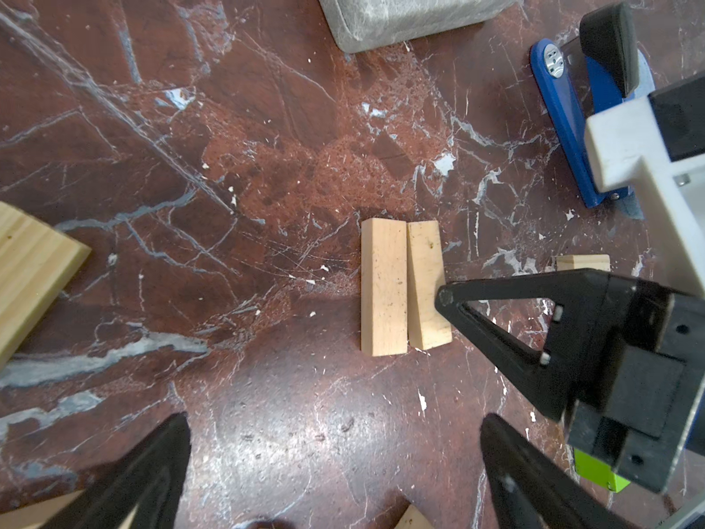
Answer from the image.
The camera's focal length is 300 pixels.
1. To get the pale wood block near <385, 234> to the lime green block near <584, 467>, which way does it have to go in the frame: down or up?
down
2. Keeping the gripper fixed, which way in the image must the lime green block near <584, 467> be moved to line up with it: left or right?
left
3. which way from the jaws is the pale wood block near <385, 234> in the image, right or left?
right
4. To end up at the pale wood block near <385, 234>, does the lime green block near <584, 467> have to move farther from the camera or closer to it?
closer
